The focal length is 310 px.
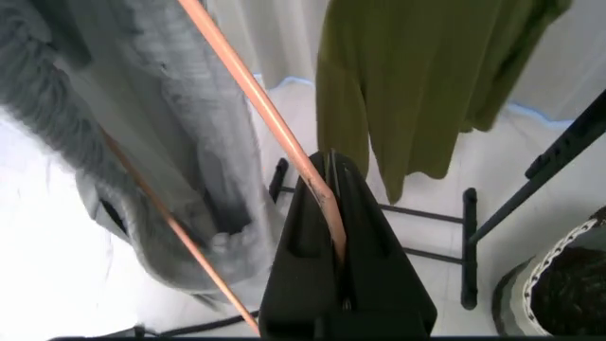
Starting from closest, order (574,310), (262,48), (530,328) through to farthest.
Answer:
(530,328)
(574,310)
(262,48)

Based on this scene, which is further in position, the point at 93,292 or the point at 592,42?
the point at 93,292

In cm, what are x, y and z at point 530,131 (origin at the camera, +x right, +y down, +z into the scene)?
(93.6, -16.0, 120.9)

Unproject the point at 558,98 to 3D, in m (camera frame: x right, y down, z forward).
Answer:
(0.972, -0.273, 1.119)

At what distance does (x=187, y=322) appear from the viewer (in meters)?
1.041

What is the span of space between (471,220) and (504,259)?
0.156 meters

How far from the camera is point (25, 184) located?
1.468 metres

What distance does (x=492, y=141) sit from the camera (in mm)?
1216

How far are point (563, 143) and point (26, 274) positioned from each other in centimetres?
179.0

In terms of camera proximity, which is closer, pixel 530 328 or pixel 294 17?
pixel 530 328

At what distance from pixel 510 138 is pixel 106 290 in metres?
1.688

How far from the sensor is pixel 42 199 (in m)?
1.406

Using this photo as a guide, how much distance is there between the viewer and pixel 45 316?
1113 mm

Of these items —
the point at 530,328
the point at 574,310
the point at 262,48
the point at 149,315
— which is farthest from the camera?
the point at 262,48

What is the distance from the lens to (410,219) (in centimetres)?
111.0

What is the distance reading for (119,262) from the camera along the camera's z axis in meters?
1.191

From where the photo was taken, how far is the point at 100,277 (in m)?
1.169

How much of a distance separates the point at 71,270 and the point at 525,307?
4.866 feet

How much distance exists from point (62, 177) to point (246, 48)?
42.81 inches

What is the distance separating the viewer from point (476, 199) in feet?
3.497

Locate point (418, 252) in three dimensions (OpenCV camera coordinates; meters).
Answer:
(0.408, 0.281, 1.040)

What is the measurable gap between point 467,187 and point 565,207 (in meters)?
0.324
